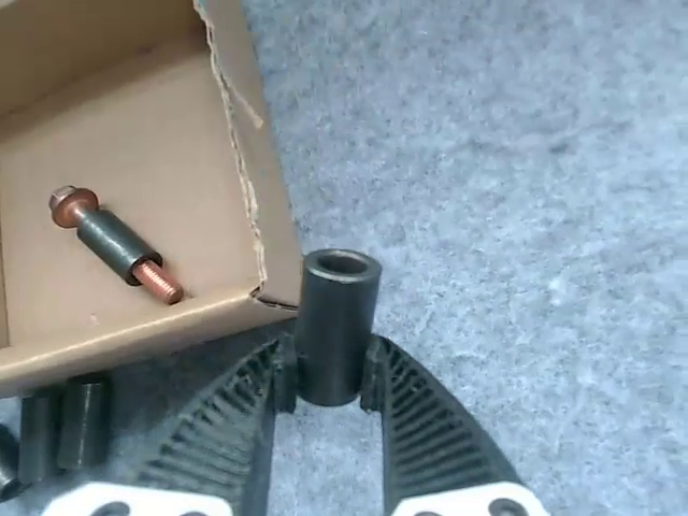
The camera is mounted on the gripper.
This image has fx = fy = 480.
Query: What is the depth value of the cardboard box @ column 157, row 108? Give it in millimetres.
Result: Around 232 mm.
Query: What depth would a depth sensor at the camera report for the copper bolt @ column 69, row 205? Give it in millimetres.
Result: Roughly 213 mm from the viewpoint.
